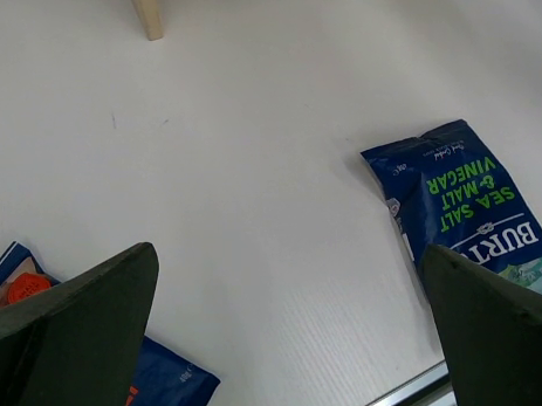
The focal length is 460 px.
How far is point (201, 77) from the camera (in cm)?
44.6
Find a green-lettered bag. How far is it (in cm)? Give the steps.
Position in the image: (479, 210)
Opposite edges: (413, 264), (520, 195)
Apparent size = √((520 − 413)² + (264 − 195)²) = 127 px
True size ≈ 11.8 cm
Distance from the camera = focal length × true size ÷ apparent size = 460 × 11.8 ÷ 127 = 42.7 cm
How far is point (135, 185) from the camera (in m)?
0.400
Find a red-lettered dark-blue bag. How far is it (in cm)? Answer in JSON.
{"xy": [157, 403], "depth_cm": 32.5}
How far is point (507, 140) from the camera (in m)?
0.467
